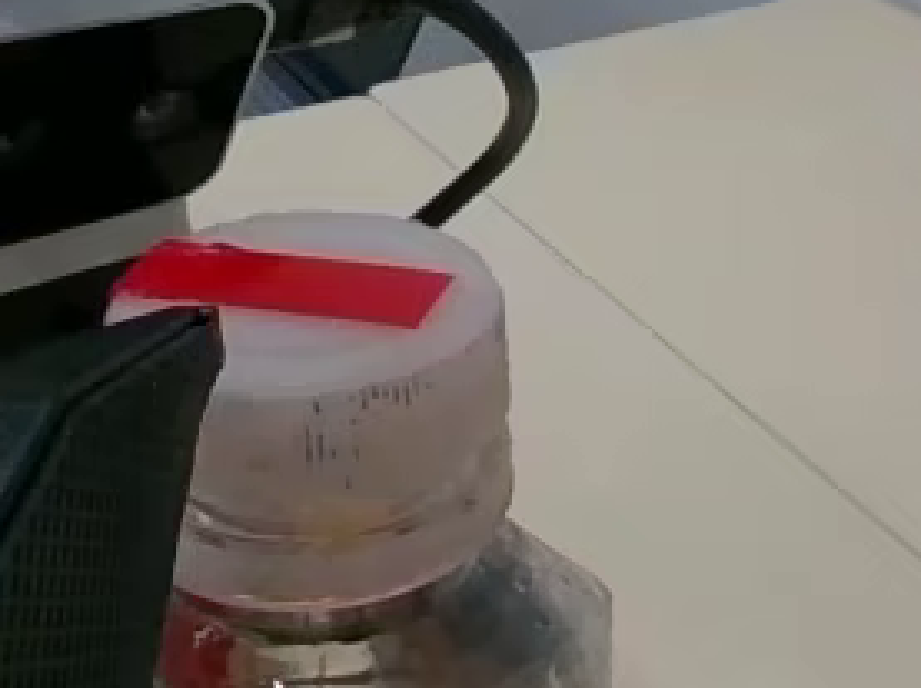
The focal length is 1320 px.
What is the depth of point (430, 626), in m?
0.143
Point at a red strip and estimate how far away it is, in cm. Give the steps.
Position in the image: (181, 274)
Endpoints: (133, 266), (437, 299)
Size in the image = sqrt((437 - 133)^2 + (299 - 266)^2) = 306 px
True size ≈ 3.3 cm
Distance = focal length * true size / size in the image = 1320 * 3.3 / 306 = 14.2 cm
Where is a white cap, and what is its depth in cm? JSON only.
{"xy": [350, 480], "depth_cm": 12.6}
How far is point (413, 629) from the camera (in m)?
0.142
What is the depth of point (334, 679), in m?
0.140
